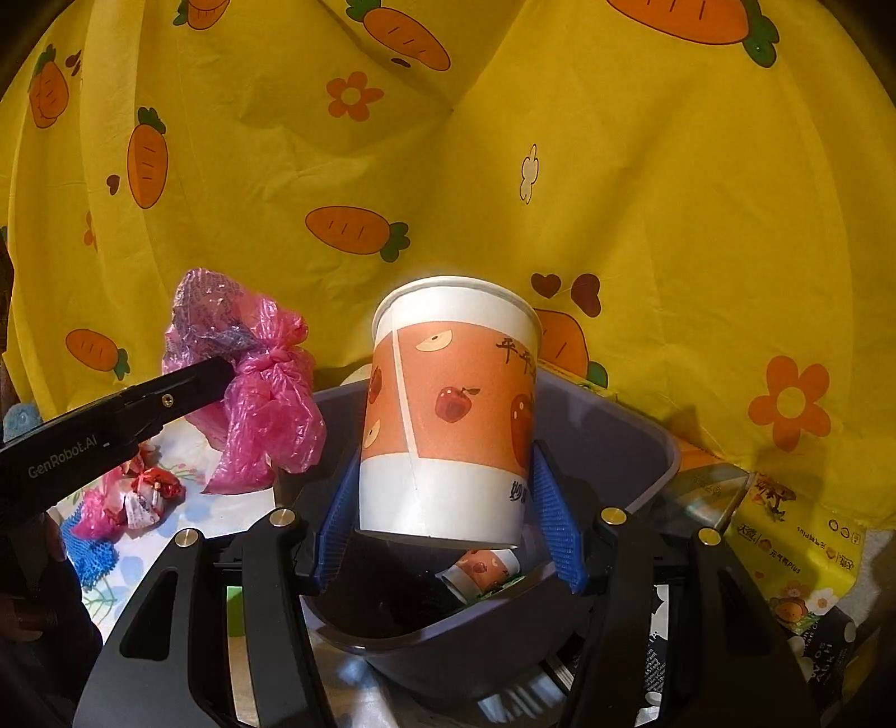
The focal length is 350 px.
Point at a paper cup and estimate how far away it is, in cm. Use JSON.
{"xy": [446, 443], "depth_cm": 9.0}
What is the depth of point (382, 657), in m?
0.091
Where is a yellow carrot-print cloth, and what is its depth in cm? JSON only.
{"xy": [679, 178], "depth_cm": 20.6}
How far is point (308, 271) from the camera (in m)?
0.513
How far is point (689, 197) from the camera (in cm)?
20.6
